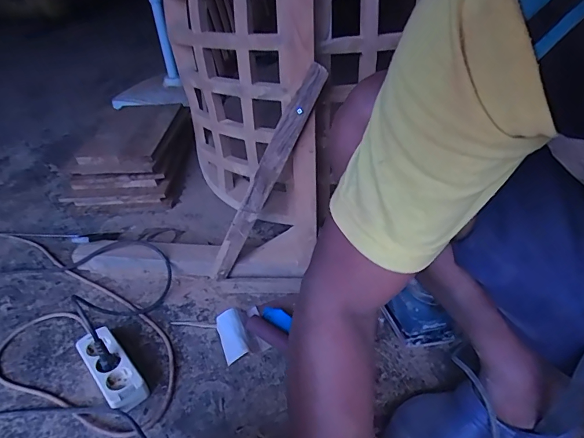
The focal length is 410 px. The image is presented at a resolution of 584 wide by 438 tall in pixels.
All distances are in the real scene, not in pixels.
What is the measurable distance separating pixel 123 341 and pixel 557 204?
66.8 centimetres

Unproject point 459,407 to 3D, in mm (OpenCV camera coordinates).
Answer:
(214, 241, 523)

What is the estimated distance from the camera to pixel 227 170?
0.797m

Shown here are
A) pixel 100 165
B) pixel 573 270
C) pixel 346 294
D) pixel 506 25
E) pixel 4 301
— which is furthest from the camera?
pixel 100 165

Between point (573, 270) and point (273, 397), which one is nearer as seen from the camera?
point (573, 270)

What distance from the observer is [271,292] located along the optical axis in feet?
2.569

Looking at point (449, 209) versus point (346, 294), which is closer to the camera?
point (449, 209)

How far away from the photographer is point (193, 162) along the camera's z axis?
3.686 ft

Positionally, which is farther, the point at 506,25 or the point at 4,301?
the point at 4,301

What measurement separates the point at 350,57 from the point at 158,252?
520 millimetres

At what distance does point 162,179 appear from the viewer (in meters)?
1.025

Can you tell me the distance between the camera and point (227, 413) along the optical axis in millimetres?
609

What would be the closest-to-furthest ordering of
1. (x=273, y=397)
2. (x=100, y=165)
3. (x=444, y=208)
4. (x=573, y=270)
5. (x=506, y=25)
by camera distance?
(x=506, y=25) → (x=444, y=208) → (x=573, y=270) → (x=273, y=397) → (x=100, y=165)

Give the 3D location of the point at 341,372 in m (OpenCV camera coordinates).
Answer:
(0.042, 0.129, 0.345)

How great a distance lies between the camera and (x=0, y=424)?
0.611m

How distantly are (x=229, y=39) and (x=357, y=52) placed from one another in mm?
197

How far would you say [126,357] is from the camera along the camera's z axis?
65.9 centimetres

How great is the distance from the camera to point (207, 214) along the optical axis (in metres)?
1.002

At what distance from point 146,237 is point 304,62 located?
585mm

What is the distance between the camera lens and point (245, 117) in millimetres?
694

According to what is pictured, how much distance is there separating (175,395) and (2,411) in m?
0.266

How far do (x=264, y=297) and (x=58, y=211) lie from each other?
2.025ft

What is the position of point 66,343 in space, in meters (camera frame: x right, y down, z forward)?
(-0.398, 0.221, 0.721)
